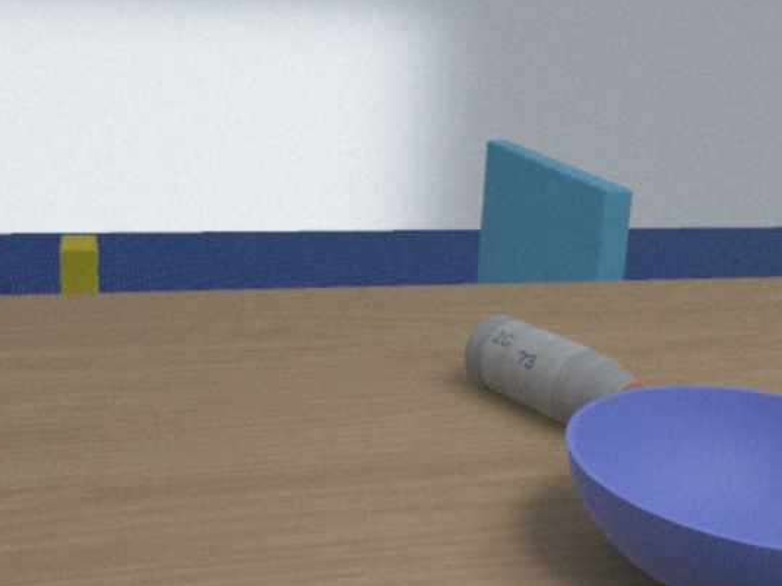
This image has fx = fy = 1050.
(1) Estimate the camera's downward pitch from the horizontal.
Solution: 16 degrees
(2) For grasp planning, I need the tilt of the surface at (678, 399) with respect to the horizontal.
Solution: 78 degrees
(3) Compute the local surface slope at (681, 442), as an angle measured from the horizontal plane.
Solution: 55 degrees
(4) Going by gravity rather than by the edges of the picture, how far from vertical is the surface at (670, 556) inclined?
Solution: 24 degrees
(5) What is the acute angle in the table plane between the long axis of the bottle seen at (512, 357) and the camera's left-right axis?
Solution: 55 degrees
